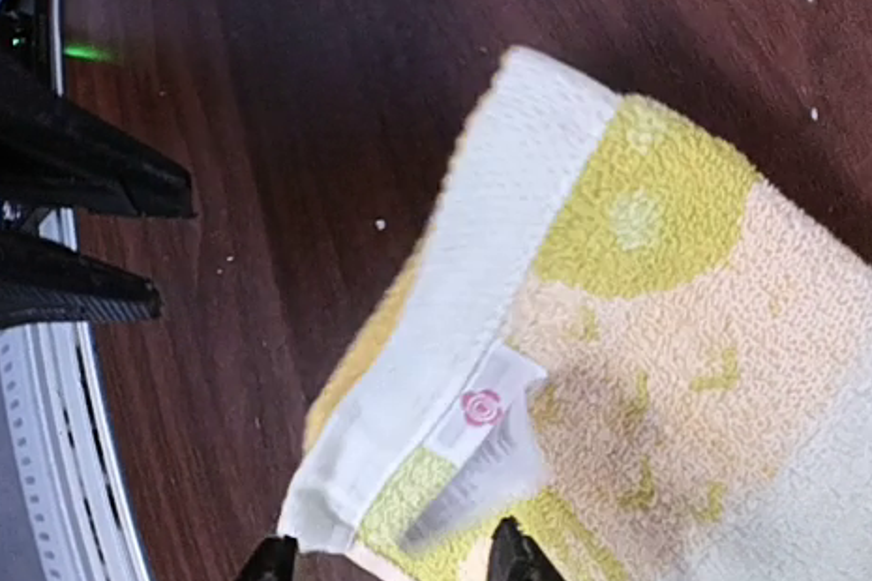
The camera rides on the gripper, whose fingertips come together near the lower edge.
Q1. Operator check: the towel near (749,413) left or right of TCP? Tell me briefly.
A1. Right, judging by the image.

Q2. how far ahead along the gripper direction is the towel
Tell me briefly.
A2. 0.9 cm ahead.

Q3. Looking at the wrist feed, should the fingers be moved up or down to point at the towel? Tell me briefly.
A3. Up, in the camera frame.

